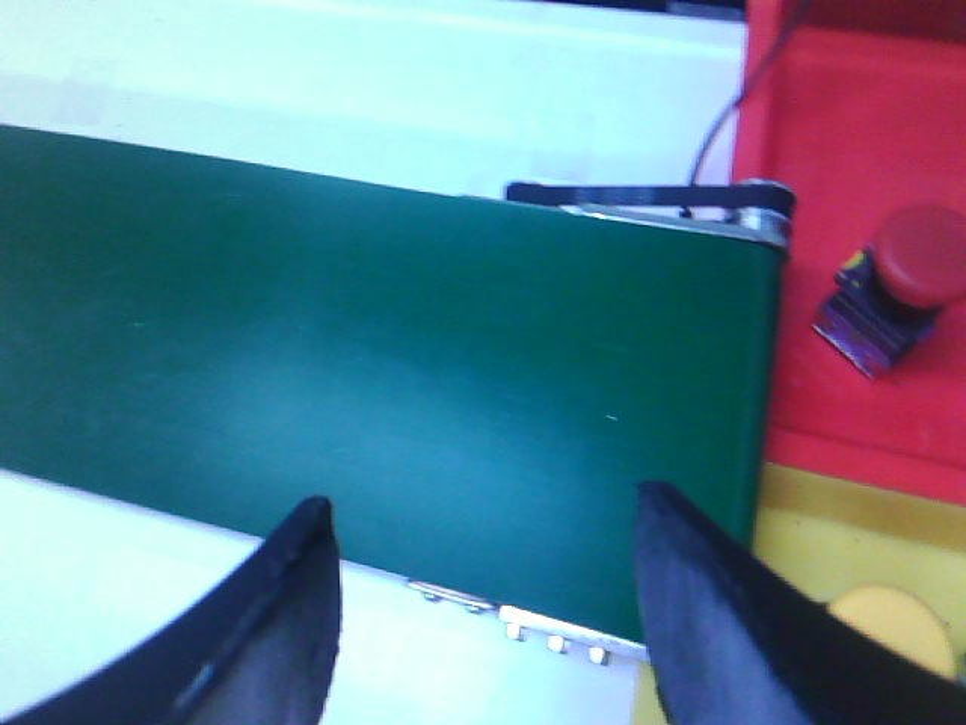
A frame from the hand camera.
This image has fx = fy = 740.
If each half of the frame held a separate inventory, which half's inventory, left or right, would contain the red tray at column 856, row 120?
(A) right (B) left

(A)

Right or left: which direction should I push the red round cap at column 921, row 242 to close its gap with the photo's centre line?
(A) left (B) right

(A)

